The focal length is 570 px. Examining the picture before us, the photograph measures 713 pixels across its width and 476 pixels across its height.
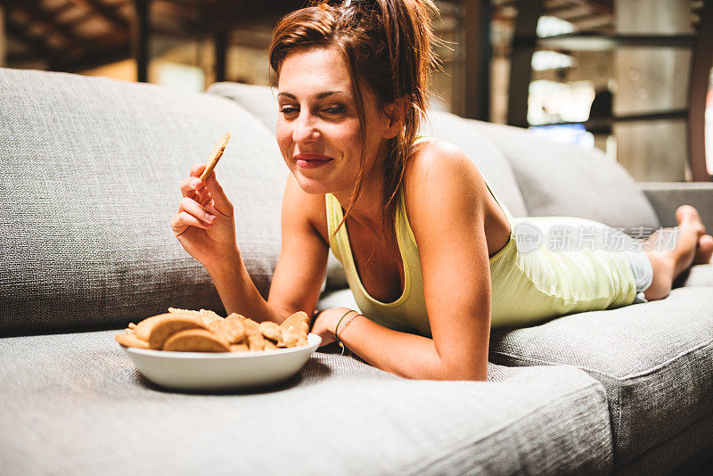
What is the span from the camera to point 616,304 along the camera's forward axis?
4.63ft

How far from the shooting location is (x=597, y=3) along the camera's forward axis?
367cm

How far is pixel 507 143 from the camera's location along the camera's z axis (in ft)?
7.14

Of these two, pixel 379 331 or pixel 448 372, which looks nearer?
pixel 448 372

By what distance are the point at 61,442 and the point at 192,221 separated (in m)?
0.41

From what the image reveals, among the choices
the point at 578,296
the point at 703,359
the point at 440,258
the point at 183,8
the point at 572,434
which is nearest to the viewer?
the point at 572,434

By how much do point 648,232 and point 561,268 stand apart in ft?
3.67

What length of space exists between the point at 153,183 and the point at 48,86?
27 centimetres

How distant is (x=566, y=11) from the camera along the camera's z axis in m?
4.45

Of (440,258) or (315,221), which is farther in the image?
(315,221)

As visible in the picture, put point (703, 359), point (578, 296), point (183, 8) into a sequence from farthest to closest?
point (183, 8) → point (578, 296) → point (703, 359)

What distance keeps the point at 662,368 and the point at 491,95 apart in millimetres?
2760

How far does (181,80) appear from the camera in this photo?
23.5 ft

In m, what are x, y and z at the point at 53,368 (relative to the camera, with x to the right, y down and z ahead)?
(-0.39, 0.17, 0.74)

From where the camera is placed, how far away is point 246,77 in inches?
298

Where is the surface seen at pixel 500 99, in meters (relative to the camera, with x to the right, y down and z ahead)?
(2.50, -2.41, 9.88)

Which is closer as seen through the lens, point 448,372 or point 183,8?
point 448,372

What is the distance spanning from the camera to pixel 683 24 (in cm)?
299

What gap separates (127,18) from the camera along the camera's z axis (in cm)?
784

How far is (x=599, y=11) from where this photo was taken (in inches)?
147

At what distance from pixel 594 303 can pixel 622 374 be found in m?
0.49

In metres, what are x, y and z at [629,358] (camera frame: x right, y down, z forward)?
(0.43, 0.19, 0.89)

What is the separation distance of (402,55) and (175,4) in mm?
6979
